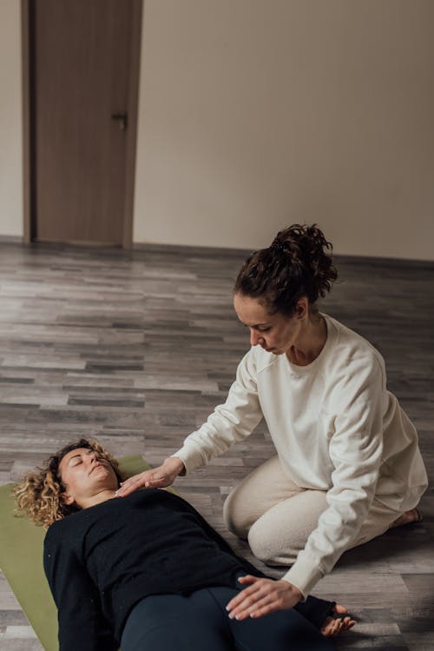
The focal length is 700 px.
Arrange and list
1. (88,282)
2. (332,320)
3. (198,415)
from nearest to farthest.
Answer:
(332,320)
(198,415)
(88,282)

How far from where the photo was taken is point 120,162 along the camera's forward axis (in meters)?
5.02

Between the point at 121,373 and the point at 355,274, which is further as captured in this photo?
the point at 355,274

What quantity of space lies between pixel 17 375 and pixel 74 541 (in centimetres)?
145

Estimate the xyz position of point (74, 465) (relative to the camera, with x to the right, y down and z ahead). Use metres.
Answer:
(-0.39, 0.38, 1.90)

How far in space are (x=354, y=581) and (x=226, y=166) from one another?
12.0 feet

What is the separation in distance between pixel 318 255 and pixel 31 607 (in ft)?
3.57

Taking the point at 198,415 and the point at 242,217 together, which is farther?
the point at 242,217

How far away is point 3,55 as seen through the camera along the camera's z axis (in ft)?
15.3

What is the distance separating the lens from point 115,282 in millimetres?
4391

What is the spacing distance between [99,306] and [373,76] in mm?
2611

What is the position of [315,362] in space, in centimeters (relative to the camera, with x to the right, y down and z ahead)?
(24, 9, 172)

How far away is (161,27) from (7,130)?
1.27 m

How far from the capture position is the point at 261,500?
202cm

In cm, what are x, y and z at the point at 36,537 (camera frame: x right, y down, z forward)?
(-50, 59, 196)

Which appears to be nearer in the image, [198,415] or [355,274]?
[198,415]

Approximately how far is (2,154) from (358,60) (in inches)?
101

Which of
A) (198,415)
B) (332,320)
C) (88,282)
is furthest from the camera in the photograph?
(88,282)

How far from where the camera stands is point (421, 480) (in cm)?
200

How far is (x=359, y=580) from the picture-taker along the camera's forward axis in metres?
1.90

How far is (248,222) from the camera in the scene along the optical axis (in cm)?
521

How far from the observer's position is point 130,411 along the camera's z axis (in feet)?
8.93

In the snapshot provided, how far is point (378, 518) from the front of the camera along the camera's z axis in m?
2.00
